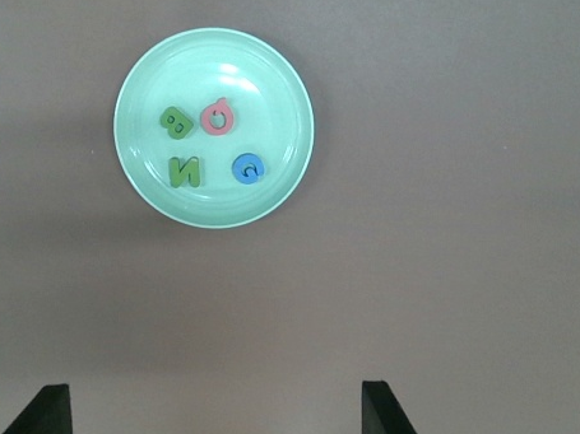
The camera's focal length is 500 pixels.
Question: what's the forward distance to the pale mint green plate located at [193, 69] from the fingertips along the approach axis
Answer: Something like 0.351 m.

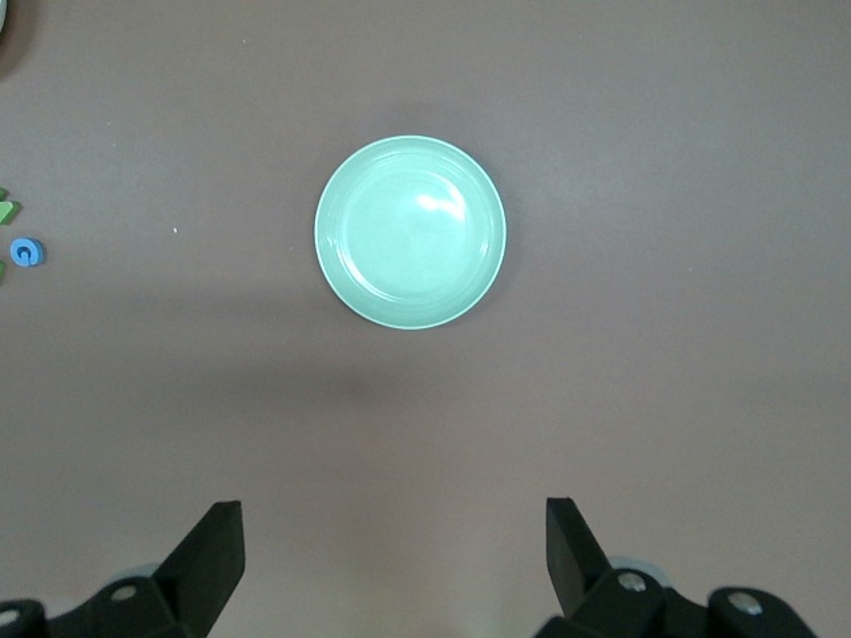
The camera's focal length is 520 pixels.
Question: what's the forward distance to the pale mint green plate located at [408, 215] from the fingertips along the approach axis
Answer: Something like 0.403 m.

